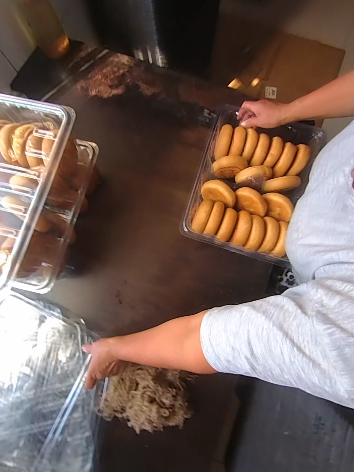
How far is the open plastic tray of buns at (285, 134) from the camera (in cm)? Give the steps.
Edge pixels: (302, 123), (261, 261)
Actual size: about 40.7 cm
Size in the image = sqrt((302 - 261)^2 + (261 - 123)^2) = 144 px
Focal length: about 200 px
Distance = focal length * actual size / size in the image = 200 * 40.7 / 144 = 56.5 cm
